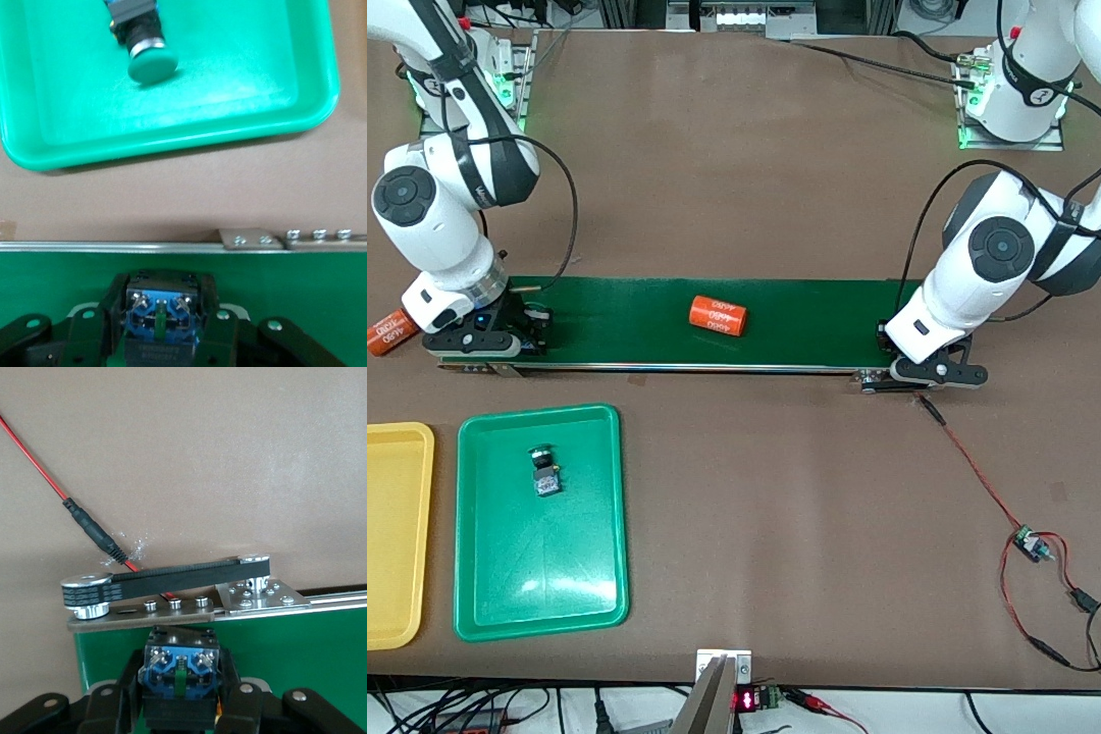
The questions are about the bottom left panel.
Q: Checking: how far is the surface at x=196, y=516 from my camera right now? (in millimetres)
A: It's roughly 220 millimetres from the lens.
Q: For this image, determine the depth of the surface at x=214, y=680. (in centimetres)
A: Somewhere near 12.8 centimetres.
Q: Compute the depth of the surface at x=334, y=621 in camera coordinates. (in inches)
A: The camera is 6.2 inches from the surface at x=334, y=621.
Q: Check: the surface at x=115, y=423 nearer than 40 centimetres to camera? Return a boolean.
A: True
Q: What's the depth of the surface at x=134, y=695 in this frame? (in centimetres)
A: 13.1 centimetres or so.
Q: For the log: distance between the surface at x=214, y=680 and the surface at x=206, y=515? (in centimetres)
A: Close to 12.4 centimetres.
